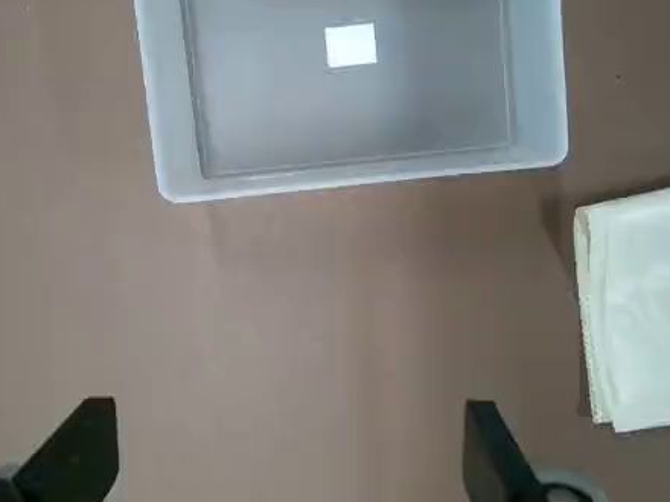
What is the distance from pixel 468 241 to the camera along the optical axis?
57.4 centimetres

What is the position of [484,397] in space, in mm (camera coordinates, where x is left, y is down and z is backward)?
(-150, 147, -602)

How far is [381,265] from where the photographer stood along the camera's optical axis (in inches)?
22.77

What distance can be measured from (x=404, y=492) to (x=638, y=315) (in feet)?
0.960

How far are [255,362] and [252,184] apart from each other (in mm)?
191

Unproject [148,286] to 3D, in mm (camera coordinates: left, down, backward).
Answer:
(184, 35, -583)

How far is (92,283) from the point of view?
0.583m

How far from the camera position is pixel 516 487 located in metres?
0.108

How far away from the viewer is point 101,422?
0.437ft

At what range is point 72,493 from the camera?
11.9cm

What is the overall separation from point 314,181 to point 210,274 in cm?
16.6

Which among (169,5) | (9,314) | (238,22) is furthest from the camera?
(9,314)

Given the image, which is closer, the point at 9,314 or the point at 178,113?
the point at 178,113

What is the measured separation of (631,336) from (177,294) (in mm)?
445

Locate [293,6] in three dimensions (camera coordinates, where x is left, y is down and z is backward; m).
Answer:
(0.039, -0.228, -0.537)

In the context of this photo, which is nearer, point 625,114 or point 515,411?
point 625,114

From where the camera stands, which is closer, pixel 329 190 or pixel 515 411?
pixel 329 190

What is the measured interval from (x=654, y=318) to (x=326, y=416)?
0.334 meters

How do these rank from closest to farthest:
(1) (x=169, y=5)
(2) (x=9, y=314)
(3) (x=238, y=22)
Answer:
(1) (x=169, y=5) < (3) (x=238, y=22) < (2) (x=9, y=314)

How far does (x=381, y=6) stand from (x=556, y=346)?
37.0 cm

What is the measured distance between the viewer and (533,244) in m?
0.574

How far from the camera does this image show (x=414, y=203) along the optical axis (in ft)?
1.862

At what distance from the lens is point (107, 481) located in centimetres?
13.7
